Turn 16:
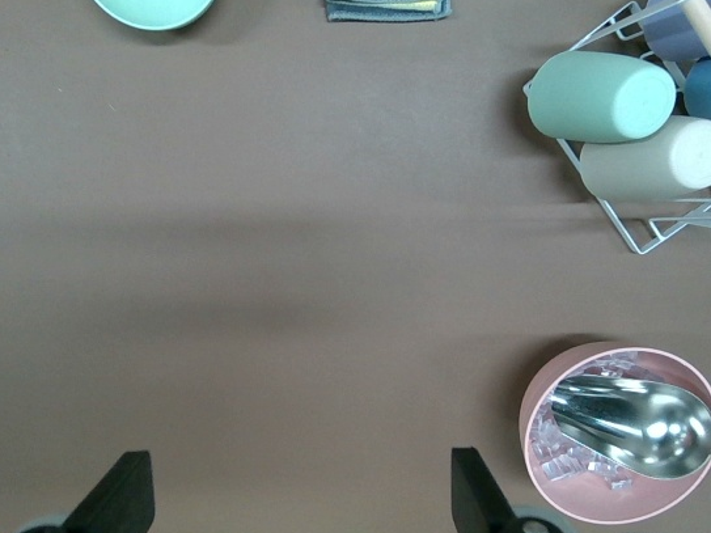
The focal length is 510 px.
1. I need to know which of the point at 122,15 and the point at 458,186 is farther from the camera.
point at 458,186
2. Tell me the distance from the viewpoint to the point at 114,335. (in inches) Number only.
22.5
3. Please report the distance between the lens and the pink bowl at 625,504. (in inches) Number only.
21.7
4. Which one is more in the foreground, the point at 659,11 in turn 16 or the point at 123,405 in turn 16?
point at 659,11 in turn 16
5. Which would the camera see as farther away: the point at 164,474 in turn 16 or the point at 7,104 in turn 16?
point at 164,474 in turn 16
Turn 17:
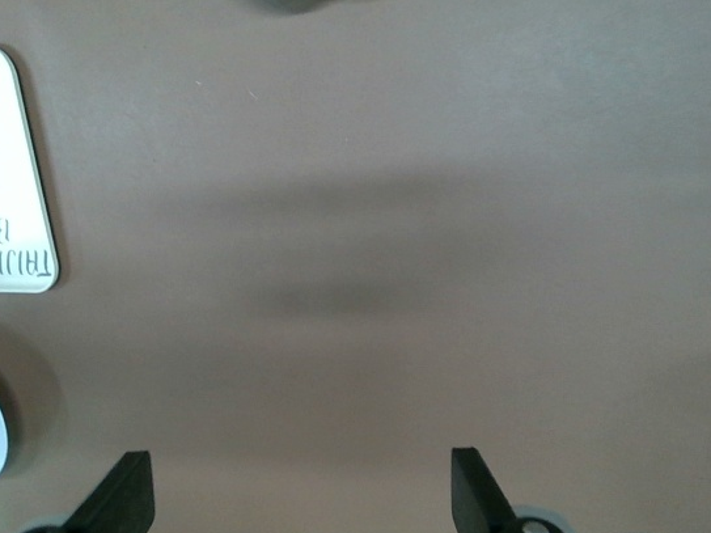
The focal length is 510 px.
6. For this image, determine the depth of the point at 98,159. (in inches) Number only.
20.2
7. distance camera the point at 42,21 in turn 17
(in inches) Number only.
19.2
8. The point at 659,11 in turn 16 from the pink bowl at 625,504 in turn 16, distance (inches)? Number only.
19.1
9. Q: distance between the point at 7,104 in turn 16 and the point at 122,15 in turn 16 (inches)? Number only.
6.6
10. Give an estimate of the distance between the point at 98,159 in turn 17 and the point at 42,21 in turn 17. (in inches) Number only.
5.5
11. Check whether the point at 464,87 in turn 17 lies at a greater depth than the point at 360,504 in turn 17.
no
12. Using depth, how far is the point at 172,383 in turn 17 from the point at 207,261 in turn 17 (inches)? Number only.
6.2
